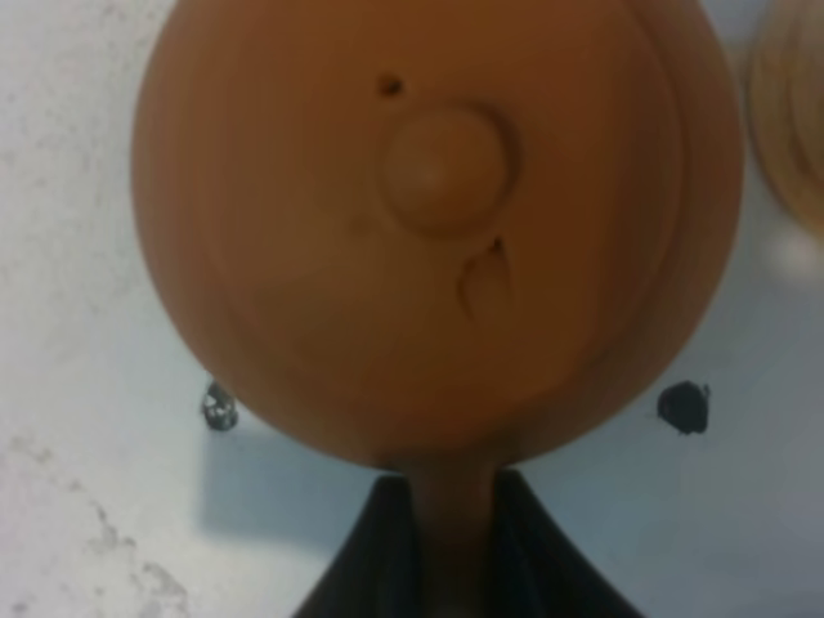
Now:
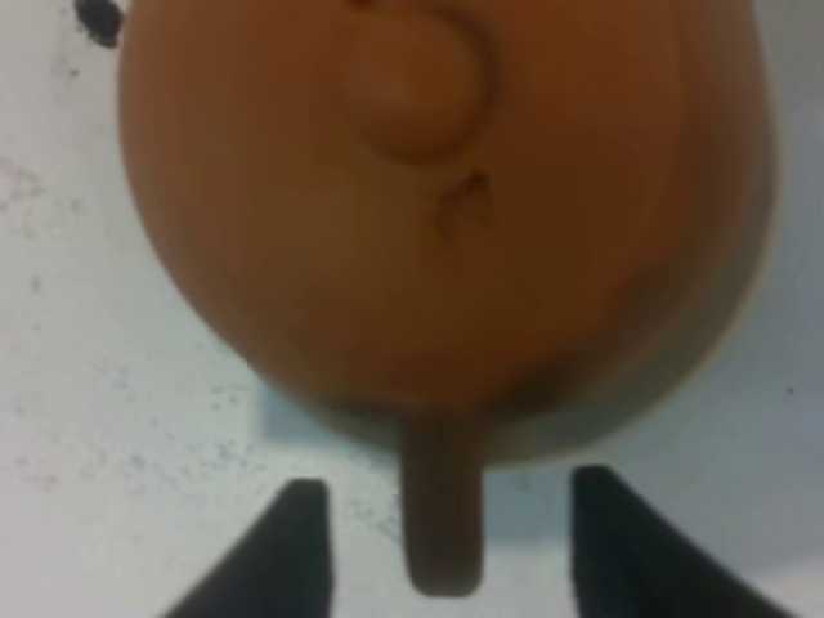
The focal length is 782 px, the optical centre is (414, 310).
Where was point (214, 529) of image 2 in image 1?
out of view
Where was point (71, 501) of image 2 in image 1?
out of view
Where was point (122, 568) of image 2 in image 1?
out of view
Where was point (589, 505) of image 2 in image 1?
on the gripper
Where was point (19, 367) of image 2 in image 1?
out of view
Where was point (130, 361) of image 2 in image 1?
out of view
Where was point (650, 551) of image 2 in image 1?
on the gripper
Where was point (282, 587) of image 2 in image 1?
on the gripper
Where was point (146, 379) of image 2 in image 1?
out of view
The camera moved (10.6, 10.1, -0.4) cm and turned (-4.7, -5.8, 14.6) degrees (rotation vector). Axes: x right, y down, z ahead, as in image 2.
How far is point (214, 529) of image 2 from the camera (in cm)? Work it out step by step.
Same point in image 1: out of view, so can't triangulate
Estimated depth ≈ 17.6 cm
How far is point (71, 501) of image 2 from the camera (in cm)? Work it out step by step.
Same point in image 1: out of view, so can't triangulate
Estimated depth ≈ 18.0 cm
